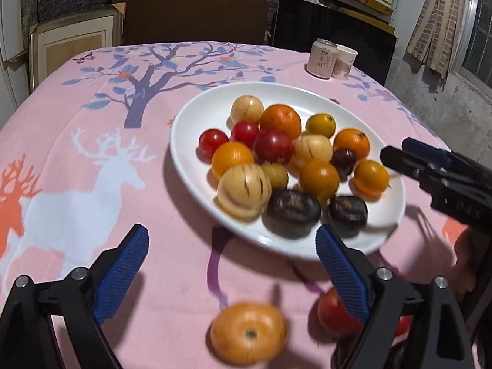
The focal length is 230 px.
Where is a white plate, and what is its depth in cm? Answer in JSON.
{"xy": [209, 110], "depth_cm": 26.2}
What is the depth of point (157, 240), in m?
0.159
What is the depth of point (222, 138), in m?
0.211
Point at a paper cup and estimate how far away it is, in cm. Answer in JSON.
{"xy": [346, 55], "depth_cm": 46.1}
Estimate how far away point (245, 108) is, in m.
0.245
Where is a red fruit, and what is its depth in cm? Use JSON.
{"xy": [272, 147], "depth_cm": 20.2}
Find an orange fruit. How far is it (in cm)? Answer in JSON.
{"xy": [283, 118], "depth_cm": 22.5}
